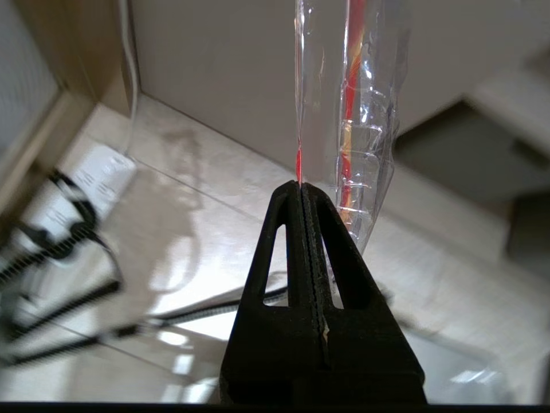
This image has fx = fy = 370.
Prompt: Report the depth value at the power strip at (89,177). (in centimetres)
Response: Around 73.1 cm.

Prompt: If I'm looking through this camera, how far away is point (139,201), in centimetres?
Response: Around 75.3 cm.

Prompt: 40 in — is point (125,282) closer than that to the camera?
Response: Yes.

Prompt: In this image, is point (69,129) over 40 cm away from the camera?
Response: Yes.

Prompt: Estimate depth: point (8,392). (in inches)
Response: Around 26.9 in.

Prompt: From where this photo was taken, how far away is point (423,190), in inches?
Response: Around 34.3 in.

